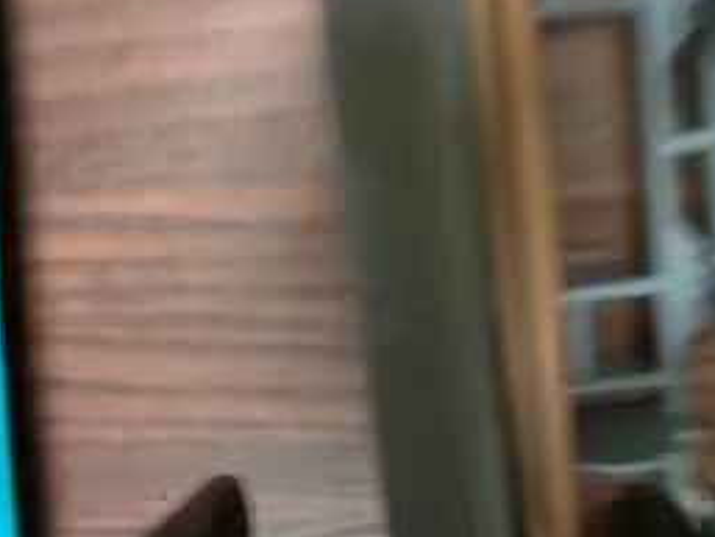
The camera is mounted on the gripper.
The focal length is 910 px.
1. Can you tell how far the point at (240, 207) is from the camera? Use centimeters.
I'd say 18.1 centimeters.
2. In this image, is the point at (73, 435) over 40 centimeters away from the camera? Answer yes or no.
No
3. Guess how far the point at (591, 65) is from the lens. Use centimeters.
16.4 centimeters, roughly.
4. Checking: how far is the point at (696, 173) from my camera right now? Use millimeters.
About 165 millimeters.
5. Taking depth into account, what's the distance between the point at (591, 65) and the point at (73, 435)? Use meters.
Close to 0.128 meters.
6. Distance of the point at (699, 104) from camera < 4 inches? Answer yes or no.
No
